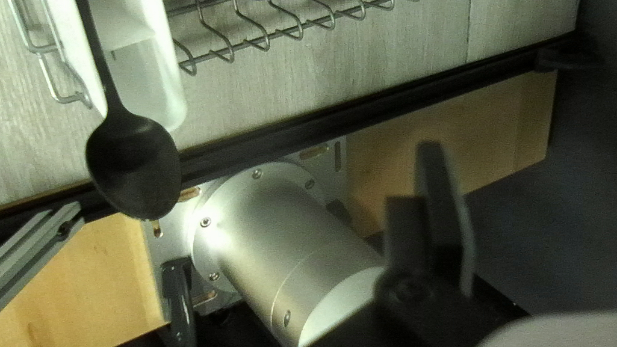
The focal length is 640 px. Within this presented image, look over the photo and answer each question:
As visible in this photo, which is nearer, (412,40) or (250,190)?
(250,190)

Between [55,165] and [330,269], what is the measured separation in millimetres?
199

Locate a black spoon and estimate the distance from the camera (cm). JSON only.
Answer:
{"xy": [127, 157], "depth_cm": 31.0}

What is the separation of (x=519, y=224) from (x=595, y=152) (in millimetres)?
170

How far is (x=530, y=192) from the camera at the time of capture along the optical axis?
83.6 centimetres

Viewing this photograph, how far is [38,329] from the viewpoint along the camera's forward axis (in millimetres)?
509

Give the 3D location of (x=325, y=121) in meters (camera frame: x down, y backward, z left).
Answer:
(-0.044, -0.549, -0.015)

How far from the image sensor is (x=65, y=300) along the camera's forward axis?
51.1 centimetres

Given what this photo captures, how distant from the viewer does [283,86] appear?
525 mm

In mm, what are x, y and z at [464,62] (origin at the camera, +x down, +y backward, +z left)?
(-107, -617, -150)

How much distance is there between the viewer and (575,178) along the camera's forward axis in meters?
0.768

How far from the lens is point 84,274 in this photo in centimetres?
50.8

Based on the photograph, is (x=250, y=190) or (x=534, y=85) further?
(x=534, y=85)

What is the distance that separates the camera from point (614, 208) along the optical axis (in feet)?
2.408

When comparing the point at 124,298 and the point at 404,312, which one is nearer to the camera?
the point at 404,312

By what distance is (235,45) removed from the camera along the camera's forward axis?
0.475 m

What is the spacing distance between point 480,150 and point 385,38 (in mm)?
199

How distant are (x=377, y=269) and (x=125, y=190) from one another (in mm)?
186
